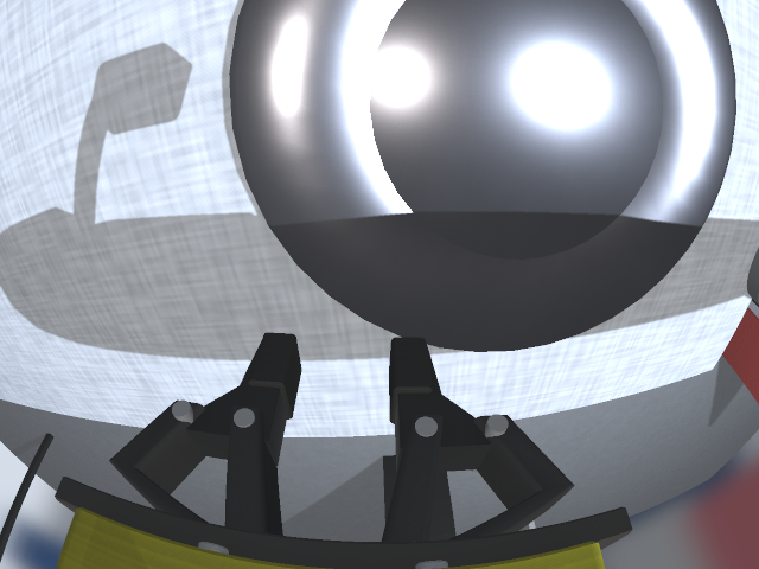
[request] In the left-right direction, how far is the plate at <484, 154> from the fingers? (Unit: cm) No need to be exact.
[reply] 6 centimeters right
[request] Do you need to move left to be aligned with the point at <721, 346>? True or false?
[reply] False
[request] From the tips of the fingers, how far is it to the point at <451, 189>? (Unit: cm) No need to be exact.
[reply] 10 centimeters
